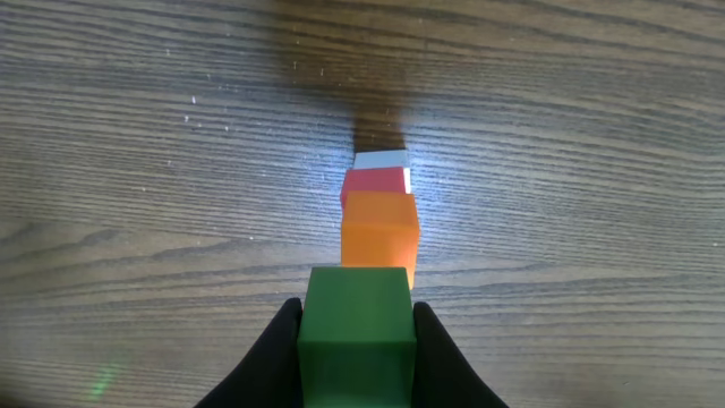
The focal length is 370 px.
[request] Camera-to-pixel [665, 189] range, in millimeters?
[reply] 194 mm
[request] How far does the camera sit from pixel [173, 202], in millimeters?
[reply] 210 mm
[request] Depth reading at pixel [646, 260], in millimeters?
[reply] 213 mm
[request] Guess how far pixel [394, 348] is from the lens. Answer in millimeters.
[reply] 77 mm
